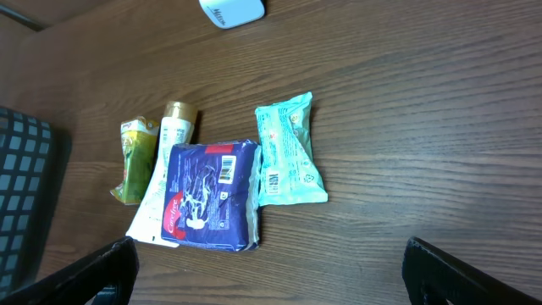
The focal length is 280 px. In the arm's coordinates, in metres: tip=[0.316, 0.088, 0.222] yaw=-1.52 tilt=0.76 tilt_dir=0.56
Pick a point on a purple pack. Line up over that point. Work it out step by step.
Purple pack: pixel (209, 221)
Going straight down, the gripper lands at: (358, 224)
Gap right in the image ≈ -0.157 m
Gap up in the image ≈ 0.002 m
Image right, in the arm's axes = (cos(yaw), sin(yaw)) = (cos(-1.52), sin(-1.52)) = (0.051, -0.999)
Image up, in the arm's axes = (-sin(yaw), cos(yaw)) = (0.999, 0.051)
Move = gap right × image right + gap up × image up = -0.157 × (0.051, -0.999) + 0.002 × (0.999, 0.051) = (-0.006, 0.157) m
New position = tip + move = (0.316, 0.088) + (-0.006, 0.157) = (0.310, 0.245) m
Length of the move = √((-0.006)² + 0.157²) = 0.157 m
Lined up to begin with (within 0.02 m)? 0.157 ≥ 0.02, so no
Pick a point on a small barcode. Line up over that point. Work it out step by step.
Small barcode: pixel (229, 159)
Going straight down, the gripper lands at: (358, 224)
Gap right in the image ≈ -0.135 m
Gap up in the image ≈ 0.072 m
Image right, in the arm's axes = (cos(yaw), sin(yaw)) = (cos(-1.52), sin(-1.52)) = (0.051, -0.999)
Image up, in the arm's axes = (-sin(yaw), cos(yaw)) = (0.999, 0.051)
Move = gap right × image right + gap up × image up = -0.135 × (0.051, -0.999) + 0.072 × (0.999, 0.051) = (0.065, 0.139) m
New position = tip + move = (0.316, 0.088) + (0.065, 0.139) = (0.381, 0.227) m
Length of the move = √(0.065² + 0.139²) = 0.153 m
Lined up to begin with (within 0.02 m)? 0.153 ≥ 0.02, so no
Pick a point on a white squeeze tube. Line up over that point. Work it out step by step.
White squeeze tube: pixel (181, 113)
Going straight down, the gripper lands at: (358, 224)
Gap right in the image ≈ -0.234 m
Gap up in the image ≈ 0.152 m
Image right, in the arm's axes = (cos(yaw), sin(yaw)) = (cos(-1.52), sin(-1.52)) = (0.051, -0.999)
Image up, in the arm's axes = (-sin(yaw), cos(yaw)) = (0.999, 0.051)
Move = gap right × image right + gap up × image up = -0.234 × (0.051, -0.999) + 0.152 × (0.999, 0.051) = (0.140, 0.242) m
New position = tip + move = (0.316, 0.088) + (0.140, 0.242) = (0.456, 0.330) m
Length of the move = √(0.140² + 0.242²) = 0.280 m
Lined up to begin with (within 0.02 m)? 0.280 ≥ 0.02, so no
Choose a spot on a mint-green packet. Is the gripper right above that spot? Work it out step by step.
Mint-green packet: pixel (292, 185)
Going straight down, the gripper lands at: (358, 224)
Gap right in the image ≈ -0.068 m
Gap up in the image ≈ 0.043 m
Image right, in the arm's axes = (cos(yaw), sin(yaw)) = (cos(-1.52), sin(-1.52)) = (0.051, -0.999)
Image up, in the arm's axes = (-sin(yaw), cos(yaw)) = (0.999, 0.051)
Move = gap right × image right + gap up × image up = -0.068 × (0.051, -0.999) + 0.043 × (0.999, 0.051) = (0.039, 0.070) m
New position = tip + move = (0.316, 0.088) + (0.039, 0.070) = (0.355, 0.158) m
Length of the move = √(0.039² + 0.070²) = 0.080 m
Lined up (within 0.02 m)? 0.080 ≥ 0.02, so no
